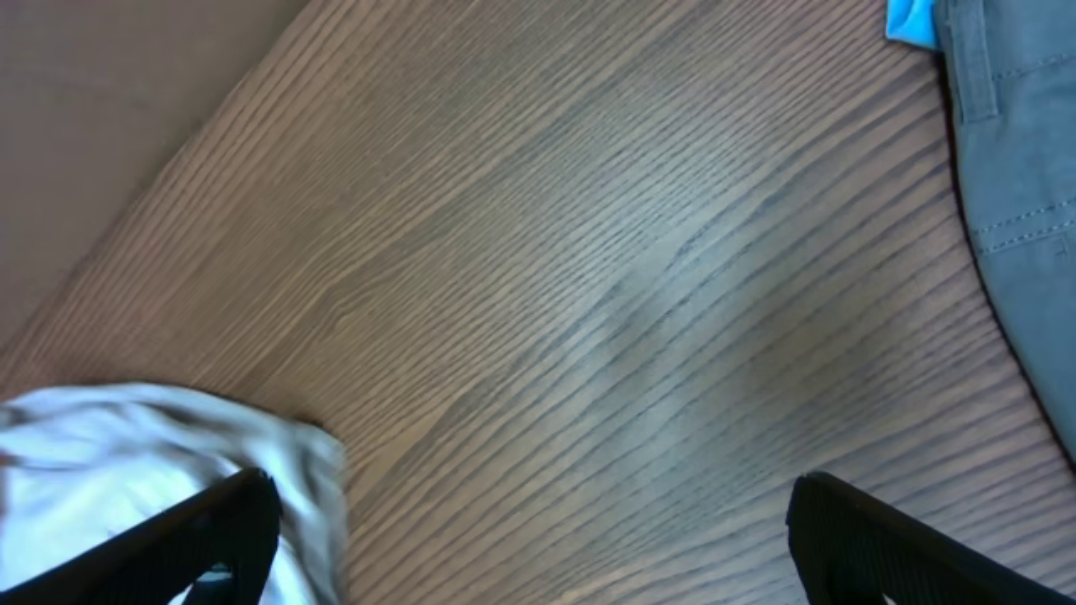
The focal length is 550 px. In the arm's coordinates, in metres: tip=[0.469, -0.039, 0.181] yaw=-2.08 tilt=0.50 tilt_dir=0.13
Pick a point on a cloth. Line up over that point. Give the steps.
Cloth: pixel (113, 451)
Spot straight below the gripper: (651, 359)
Offset right in the image ≈ -0.373 m
Offset up in the image ≈ -0.083 m
Image right, in the arm's axes = (cos(yaw), sin(yaw)) = (cos(-2.08), sin(-2.08)) = (-0.487, -0.873)
Image up, in the arm's axes = (-sin(yaw), cos(yaw)) = (0.873, -0.487)
Move = offset right × image right + offset up × image up = -0.373 × (-0.487, -0.873) + (-0.083) × (0.873, -0.487) = (0.109, 0.366) m
New position = tip + move = (0.469, -0.039) + (0.109, 0.366) = (0.578, 0.327) m
Distance to move = √(0.109² + 0.366²) = 0.382 m
Already lined up (within 0.02 m)? 0.382 ≥ 0.02, so no
